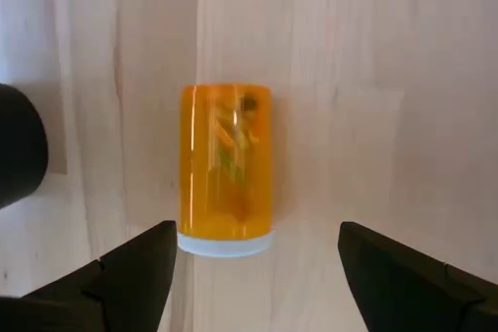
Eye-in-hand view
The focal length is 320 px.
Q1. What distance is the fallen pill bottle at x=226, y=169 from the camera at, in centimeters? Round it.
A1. approx. 12 cm

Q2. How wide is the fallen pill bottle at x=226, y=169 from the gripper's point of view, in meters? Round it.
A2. approx. 0.04 m

